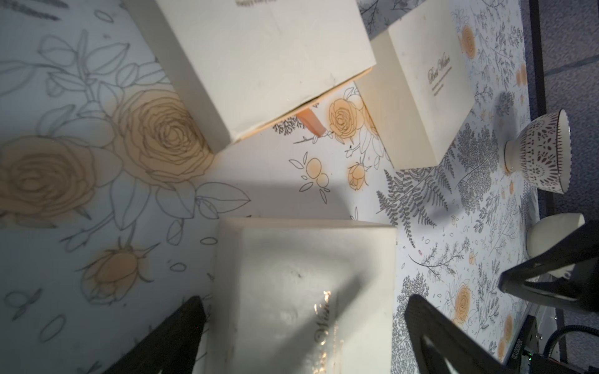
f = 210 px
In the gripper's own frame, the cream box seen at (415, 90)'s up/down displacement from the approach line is 78 mm up.
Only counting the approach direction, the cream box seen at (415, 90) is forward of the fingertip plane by 85 mm.
